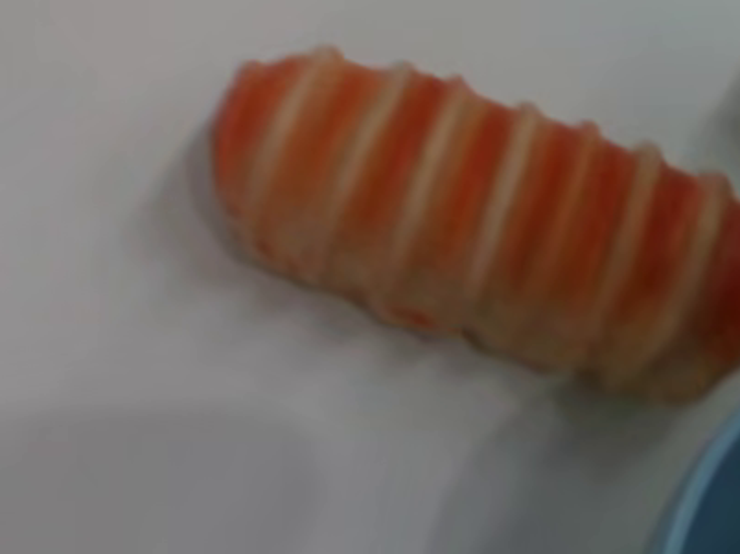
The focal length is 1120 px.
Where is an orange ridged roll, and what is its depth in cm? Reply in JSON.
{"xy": [474, 218], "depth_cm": 25.2}
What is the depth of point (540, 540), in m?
0.253
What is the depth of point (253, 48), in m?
0.325
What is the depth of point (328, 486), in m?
0.257
